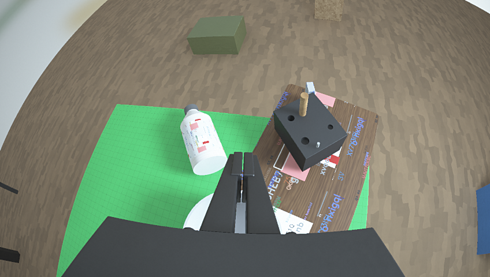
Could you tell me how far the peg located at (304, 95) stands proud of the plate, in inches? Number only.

1.9

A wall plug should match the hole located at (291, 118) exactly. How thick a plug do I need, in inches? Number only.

0.5

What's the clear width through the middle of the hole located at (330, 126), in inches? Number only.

0.4

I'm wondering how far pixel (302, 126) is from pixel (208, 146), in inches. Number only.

6.3

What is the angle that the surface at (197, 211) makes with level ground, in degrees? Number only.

88

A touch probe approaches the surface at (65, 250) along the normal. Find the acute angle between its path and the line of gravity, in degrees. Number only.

0

